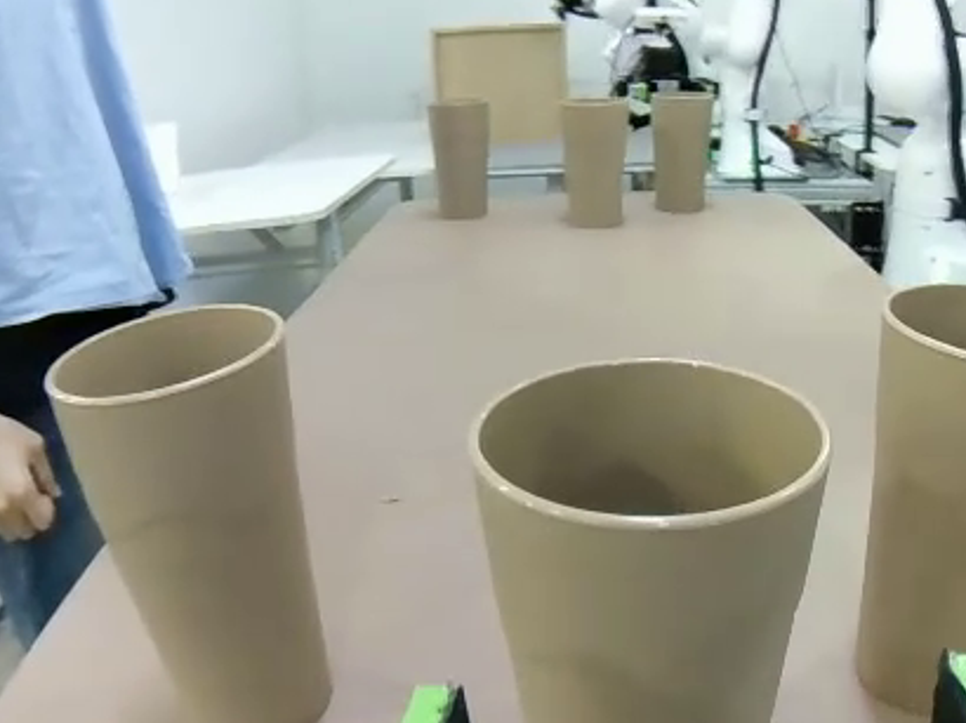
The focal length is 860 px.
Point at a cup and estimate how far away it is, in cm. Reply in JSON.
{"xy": [646, 486], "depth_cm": 25.3}
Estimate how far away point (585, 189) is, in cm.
104.1
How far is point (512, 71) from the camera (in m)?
2.416
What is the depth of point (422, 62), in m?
3.403
